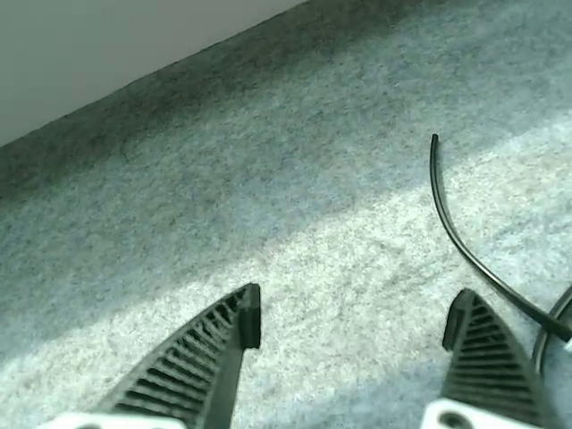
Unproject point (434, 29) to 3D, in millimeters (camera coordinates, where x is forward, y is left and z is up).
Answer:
(280, -95, 129)

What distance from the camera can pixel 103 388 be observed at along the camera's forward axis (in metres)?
0.20

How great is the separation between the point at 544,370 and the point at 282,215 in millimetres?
138

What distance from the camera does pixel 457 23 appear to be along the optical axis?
0.28 metres

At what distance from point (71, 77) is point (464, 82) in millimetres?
329

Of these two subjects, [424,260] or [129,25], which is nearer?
[424,260]

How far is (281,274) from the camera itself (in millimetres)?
203

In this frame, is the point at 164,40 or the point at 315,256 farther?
the point at 164,40

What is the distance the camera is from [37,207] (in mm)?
308

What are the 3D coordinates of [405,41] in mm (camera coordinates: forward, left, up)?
(283, -76, 121)

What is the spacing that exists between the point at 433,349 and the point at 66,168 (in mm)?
306

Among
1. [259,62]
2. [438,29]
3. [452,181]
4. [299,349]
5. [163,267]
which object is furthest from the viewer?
[259,62]

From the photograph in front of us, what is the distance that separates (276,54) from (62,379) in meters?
0.27

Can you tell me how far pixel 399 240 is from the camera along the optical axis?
0.631 feet

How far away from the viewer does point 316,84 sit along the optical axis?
0.940 ft

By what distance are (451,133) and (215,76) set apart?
20.4cm

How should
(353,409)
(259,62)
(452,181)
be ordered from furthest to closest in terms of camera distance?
(259,62) → (452,181) → (353,409)

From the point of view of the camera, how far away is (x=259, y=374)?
0.580ft

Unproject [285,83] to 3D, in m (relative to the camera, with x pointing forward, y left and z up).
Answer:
(0.299, 0.008, 0.098)

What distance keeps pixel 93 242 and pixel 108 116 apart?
14.1 centimetres

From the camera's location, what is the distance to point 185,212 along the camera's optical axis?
253mm

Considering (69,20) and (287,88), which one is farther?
(69,20)

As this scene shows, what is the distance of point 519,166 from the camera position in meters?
0.20
